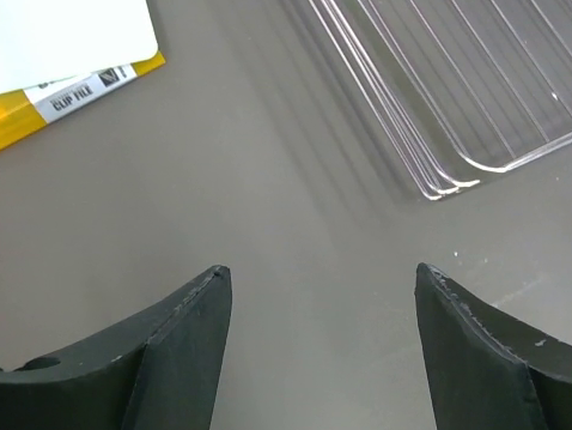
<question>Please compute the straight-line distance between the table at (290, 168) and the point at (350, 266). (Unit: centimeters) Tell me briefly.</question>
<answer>Roughly 8.1cm in a straight line.</answer>
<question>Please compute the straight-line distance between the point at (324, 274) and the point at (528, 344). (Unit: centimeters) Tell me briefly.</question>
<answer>Roughly 23.2cm in a straight line.</answer>
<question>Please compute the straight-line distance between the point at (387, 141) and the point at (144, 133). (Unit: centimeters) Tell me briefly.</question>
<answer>Roughly 17.5cm in a straight line.</answer>
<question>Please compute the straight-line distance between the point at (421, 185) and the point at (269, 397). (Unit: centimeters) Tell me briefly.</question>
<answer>Roughly 17.6cm in a straight line.</answer>
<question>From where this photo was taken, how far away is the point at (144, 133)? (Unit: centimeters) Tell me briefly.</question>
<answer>That's 34.0cm.</answer>
